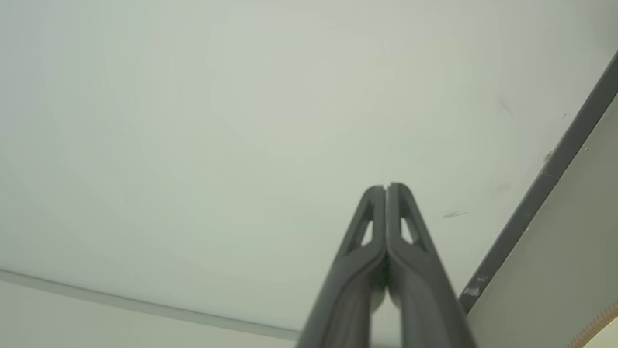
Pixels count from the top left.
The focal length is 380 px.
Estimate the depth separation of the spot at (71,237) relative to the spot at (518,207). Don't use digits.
Seven inches.
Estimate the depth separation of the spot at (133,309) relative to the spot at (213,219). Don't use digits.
Six inches.
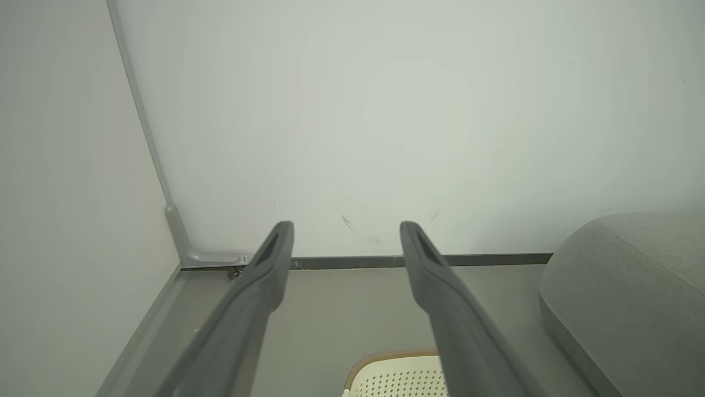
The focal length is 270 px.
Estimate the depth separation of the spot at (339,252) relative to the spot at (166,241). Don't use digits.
Seven inches.
